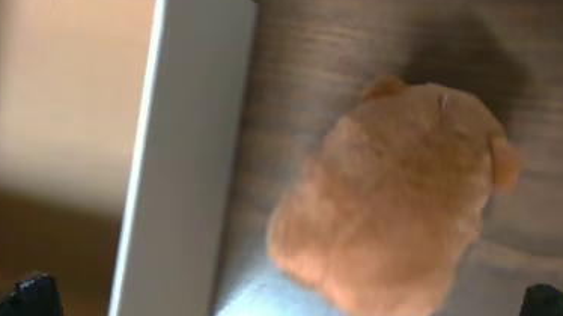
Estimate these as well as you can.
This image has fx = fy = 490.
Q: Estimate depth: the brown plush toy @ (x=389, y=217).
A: 0.172m.
